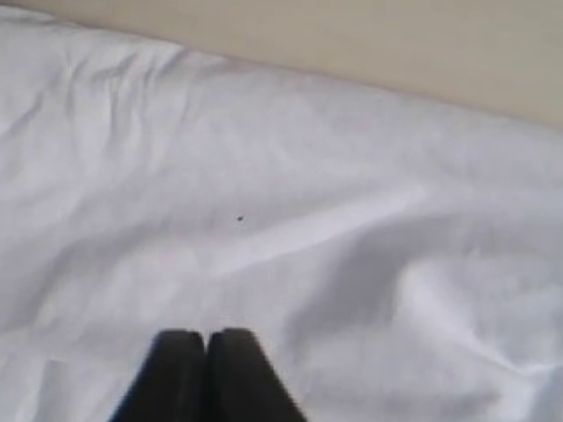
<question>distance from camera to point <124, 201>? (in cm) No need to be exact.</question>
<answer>Roughly 35 cm from the viewpoint.</answer>
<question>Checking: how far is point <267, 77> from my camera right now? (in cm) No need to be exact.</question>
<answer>Around 35 cm.</answer>
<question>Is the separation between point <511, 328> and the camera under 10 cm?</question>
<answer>no</answer>
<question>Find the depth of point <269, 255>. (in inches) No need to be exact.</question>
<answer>13 in, roughly.</answer>
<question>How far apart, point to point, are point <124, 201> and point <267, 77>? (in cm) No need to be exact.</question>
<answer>Somewhere around 8 cm.</answer>
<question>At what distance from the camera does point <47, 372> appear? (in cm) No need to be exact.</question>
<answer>Close to 34 cm.</answer>
